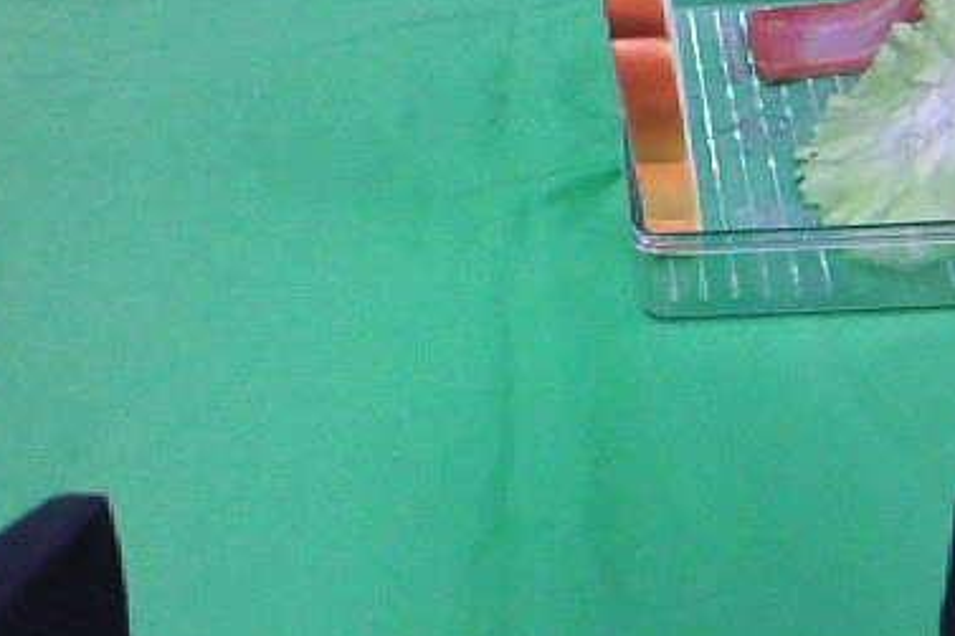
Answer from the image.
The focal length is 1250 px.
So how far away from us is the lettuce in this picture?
approximately 17.6 in

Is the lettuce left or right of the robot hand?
right

